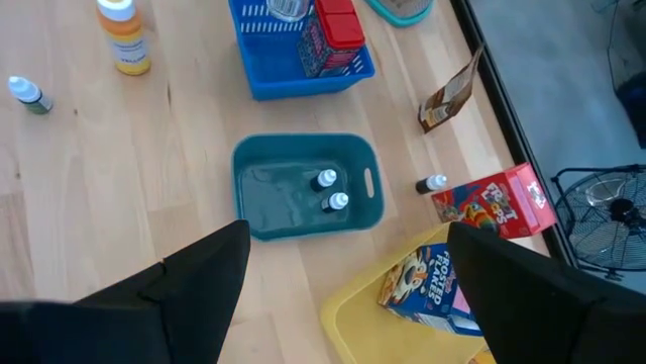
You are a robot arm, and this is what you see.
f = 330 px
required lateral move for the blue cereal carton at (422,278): right
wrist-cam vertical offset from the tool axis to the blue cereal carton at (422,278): down by 15.2 centimetres
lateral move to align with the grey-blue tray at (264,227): left by 7.3 centimetres
